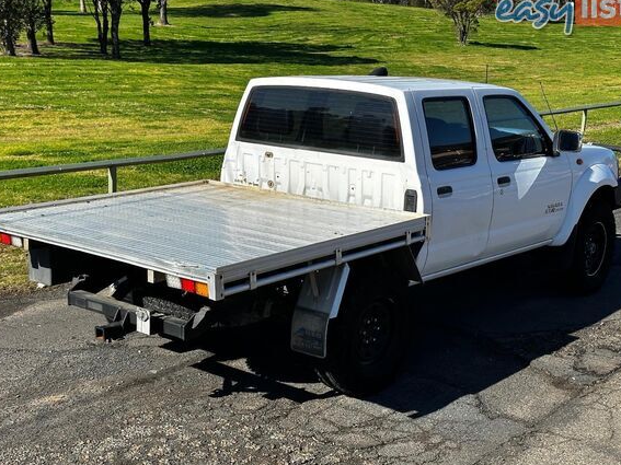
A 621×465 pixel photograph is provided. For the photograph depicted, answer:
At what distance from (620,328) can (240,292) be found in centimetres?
395

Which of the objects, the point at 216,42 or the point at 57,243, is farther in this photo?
the point at 216,42

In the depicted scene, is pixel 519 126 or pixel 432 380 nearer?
pixel 432 380

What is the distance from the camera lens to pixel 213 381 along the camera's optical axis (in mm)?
6403

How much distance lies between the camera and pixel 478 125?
24.0ft

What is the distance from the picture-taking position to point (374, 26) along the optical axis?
70.3 m

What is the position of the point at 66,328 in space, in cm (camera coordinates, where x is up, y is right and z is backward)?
(-78, -197, -739)

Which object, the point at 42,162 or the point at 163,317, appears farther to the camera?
the point at 42,162

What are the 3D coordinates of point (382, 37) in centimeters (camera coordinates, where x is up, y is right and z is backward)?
(1342, 497, -6338)

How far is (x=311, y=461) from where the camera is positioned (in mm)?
5224

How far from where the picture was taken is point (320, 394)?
625 centimetres

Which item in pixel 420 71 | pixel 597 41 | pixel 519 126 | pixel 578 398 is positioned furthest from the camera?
pixel 597 41

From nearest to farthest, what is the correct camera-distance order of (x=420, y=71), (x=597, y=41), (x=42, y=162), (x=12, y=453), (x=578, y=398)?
(x=12, y=453)
(x=578, y=398)
(x=42, y=162)
(x=420, y=71)
(x=597, y=41)

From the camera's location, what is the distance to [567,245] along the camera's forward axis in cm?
845

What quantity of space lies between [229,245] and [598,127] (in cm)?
1977

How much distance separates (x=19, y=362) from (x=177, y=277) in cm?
219

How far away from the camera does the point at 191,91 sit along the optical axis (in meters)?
32.0

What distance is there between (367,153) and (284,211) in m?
0.81

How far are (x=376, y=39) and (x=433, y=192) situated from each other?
56.7 m

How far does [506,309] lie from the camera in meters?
8.36

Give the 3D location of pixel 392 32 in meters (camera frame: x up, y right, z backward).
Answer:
(14.63, 5.99, -67.20)

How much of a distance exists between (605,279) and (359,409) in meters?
4.07

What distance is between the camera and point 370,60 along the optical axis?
4773 cm
